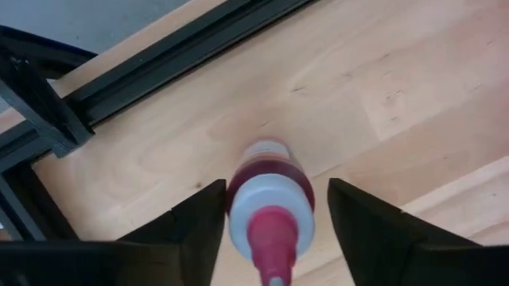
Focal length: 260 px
How far must I translate sideways so my jaws align with the red-capped food coloring bottle located at <269, 208>, in mm? Roughly is fine. Count right as positive. -6
